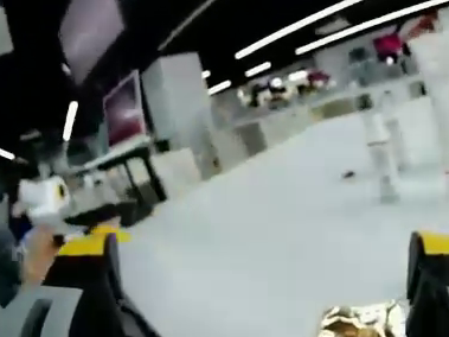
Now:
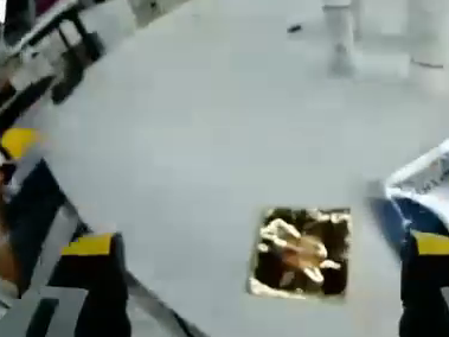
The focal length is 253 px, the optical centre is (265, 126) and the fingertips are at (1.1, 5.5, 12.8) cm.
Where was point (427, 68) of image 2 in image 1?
out of view
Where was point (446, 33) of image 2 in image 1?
out of view
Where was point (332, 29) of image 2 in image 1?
[378, 166]
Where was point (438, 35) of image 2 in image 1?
out of view
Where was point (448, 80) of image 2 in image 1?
out of view
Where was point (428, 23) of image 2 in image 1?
out of view
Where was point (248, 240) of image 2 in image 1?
[308, 335]
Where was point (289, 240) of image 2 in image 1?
[349, 330]
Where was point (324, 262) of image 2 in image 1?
out of view
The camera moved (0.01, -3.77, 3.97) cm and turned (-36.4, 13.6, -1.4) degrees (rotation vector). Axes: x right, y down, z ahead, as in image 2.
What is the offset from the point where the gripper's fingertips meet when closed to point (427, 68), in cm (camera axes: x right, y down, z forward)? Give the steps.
Match in image 1: out of view, so can't triangulate
Estimated depth ≈ 21.1 cm
Right of the camera ≈ 16.2 cm
Down from the camera ≈ -5.8 cm
From the fingertips = (right, down, depth) - fingertips = (16.2, -5.8, 21.1) - (1.1, 5.5, 12.8) = (15.1, -11.3, 8.3) cm
Would the fingertips close on that exact spot? no
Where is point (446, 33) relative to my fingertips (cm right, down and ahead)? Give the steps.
Match in image 1: out of view, so can't triangulate
Estimated depth ≈ 17.9 cm
Right of the camera ≈ 16.8 cm
Down from the camera ≈ -8.6 cm
From the fingertips = (right, down, depth) - fingertips = (16.8, -8.6, 17.9) - (1.1, 5.5, 12.8) = (15.7, -14.1, 5.1) cm
Would the fingertips close on that exact spot? no
